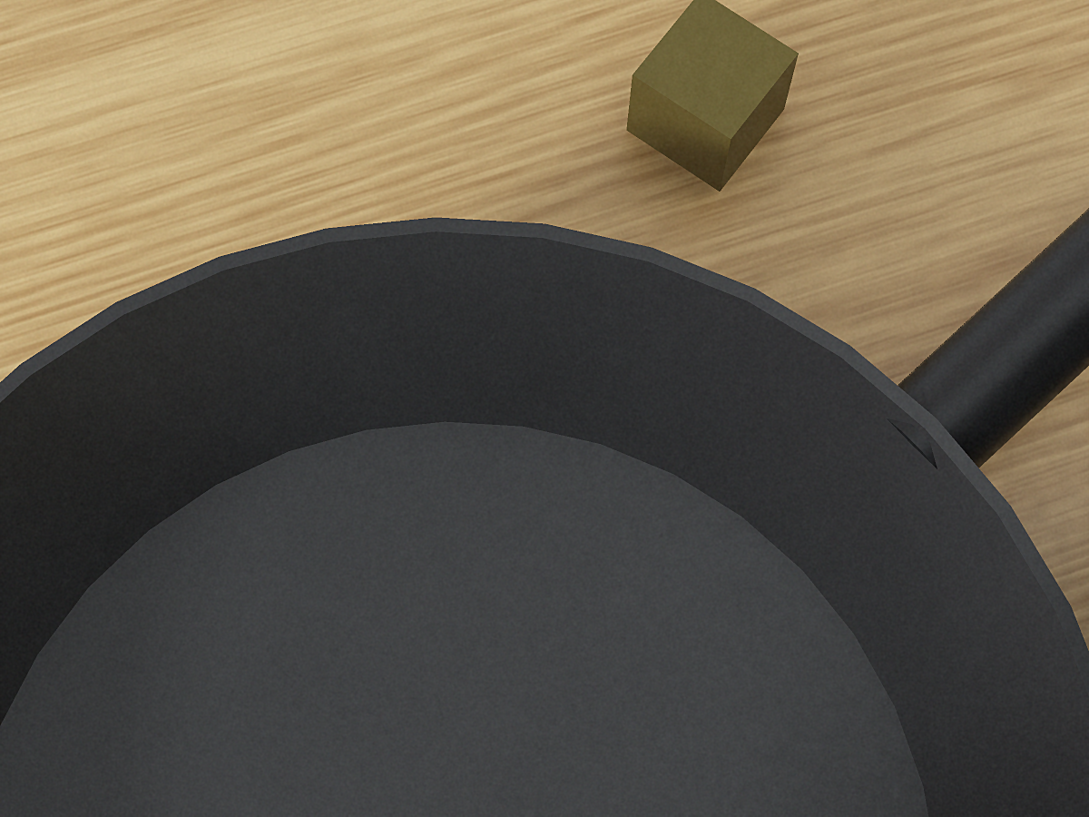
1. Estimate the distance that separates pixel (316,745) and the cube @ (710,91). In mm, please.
approximately 155 mm
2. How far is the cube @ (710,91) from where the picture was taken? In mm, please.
approximately 422 mm
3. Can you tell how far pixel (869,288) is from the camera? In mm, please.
approximately 435 mm
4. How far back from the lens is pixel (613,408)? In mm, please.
approximately 411 mm
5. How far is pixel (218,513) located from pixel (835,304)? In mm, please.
approximately 136 mm
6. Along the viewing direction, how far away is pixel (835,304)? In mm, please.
approximately 433 mm
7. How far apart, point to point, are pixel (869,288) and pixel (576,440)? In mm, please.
approximately 72 mm
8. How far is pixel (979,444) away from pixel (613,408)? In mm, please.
approximately 74 mm
